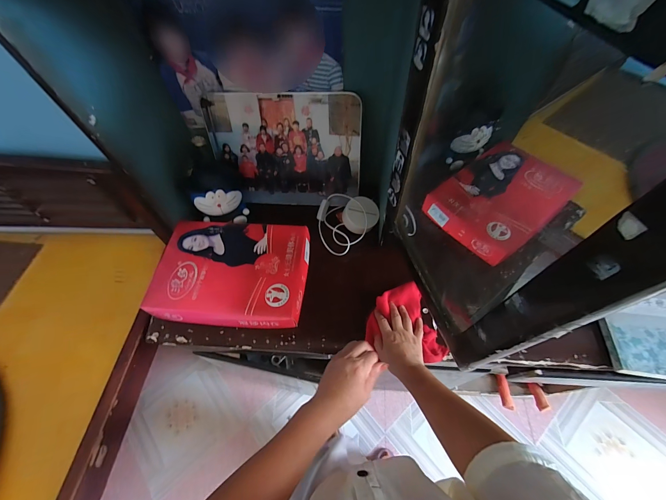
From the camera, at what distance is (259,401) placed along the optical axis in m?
1.316

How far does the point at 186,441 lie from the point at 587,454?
1.708m

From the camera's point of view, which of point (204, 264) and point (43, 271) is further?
point (43, 271)

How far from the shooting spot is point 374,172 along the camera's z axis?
0.780 meters

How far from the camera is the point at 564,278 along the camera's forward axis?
0.753 feet

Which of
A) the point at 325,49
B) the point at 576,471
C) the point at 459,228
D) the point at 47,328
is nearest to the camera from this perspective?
the point at 325,49

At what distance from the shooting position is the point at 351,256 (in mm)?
758

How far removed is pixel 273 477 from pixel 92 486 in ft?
3.191

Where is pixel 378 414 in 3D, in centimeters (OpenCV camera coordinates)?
(20.4, 73.4, 127.9)

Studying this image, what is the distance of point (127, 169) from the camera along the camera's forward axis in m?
0.589

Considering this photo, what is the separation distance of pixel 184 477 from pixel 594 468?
1.699 metres

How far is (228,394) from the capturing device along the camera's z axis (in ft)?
4.376

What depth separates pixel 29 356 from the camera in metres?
1.013

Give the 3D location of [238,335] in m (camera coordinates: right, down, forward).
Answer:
(-0.219, 0.198, 0.667)

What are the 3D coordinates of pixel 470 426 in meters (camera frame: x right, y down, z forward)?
(0.196, 0.253, 0.412)

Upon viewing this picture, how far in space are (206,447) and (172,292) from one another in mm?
998

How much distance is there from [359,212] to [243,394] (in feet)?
3.508

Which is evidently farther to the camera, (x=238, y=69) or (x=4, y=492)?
(x=4, y=492)

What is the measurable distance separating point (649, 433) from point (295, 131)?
1.847 m

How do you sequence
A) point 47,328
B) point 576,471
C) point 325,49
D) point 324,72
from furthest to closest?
point 576,471, point 47,328, point 324,72, point 325,49

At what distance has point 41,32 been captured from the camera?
16.60 inches

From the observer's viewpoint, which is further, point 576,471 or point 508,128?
point 576,471

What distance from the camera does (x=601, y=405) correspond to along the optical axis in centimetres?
125.4
